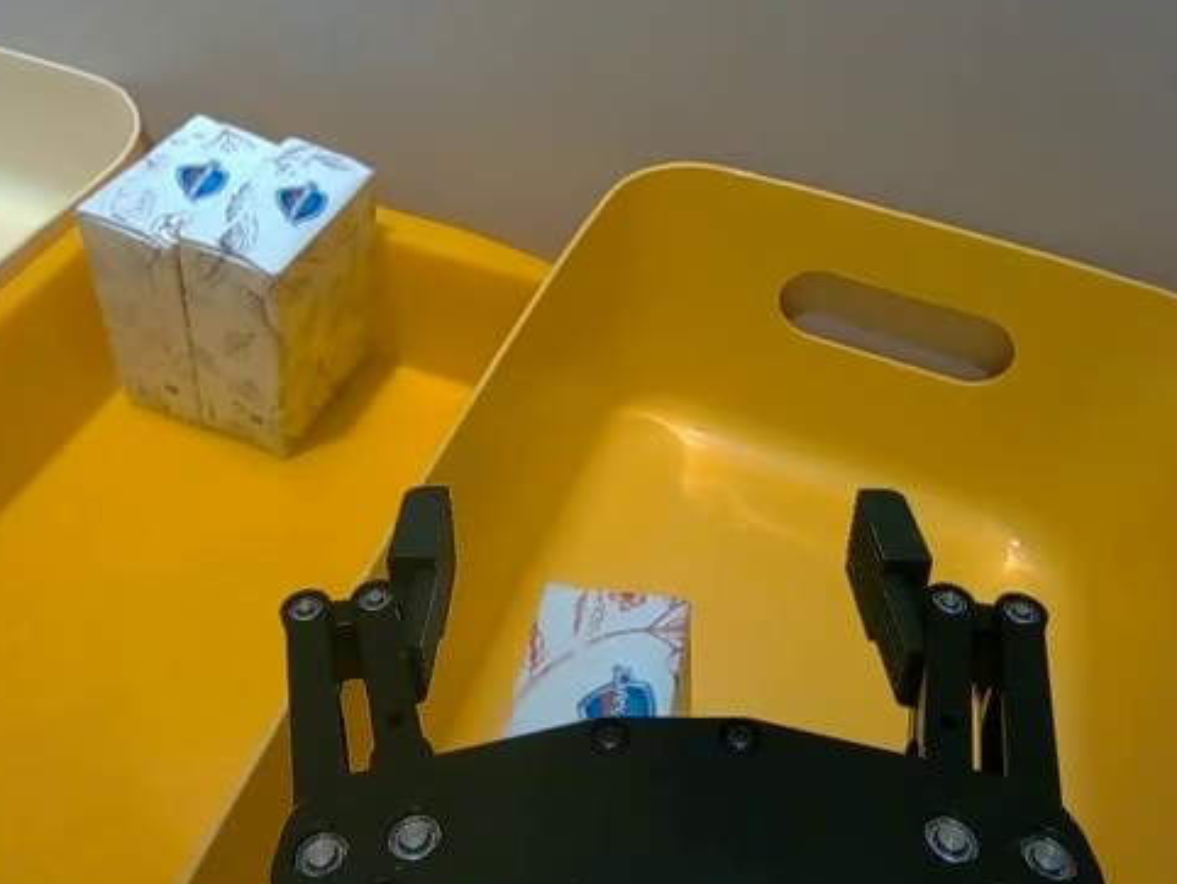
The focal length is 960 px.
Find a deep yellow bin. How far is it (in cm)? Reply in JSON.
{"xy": [665, 438], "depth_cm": 38.0}
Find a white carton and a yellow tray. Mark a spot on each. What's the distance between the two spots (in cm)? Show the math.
White carton: pixel (133, 218), depth ≈ 29.6 cm
Yellow tray: pixel (50, 570), depth ≈ 32.0 cm
Difference across the image ≈ 12.2 cm
Depth difference = 32.0 - 29.6 = 2.4 cm
Distance = sqrt(difference across the image^2 + depth difference^2) = sqrt(12.2^2 + 2.4^2) = 12.4 cm
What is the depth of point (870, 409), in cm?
35.5
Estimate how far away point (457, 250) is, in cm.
34.9
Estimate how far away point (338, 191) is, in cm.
31.5
